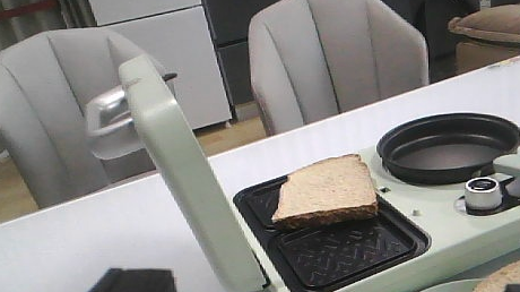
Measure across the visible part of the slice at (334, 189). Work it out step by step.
Actual span ≈ 10.1 cm
Edges: (279, 198), (372, 184)
Span in pixels = √((372 − 279)² + (198 − 184)²) = 94 px
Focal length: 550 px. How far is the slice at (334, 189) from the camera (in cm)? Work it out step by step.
Depth = focal length × actual span ÷ span in pixels = 550 × 10.1 ÷ 94 = 59.1 cm
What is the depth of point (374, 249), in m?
0.508
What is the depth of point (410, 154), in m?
0.681
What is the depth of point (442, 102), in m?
1.000
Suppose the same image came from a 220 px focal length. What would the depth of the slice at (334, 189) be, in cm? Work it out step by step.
Depth = focal length × actual span ÷ span in pixels = 220 × 10.1 ÷ 94 = 23.6 cm
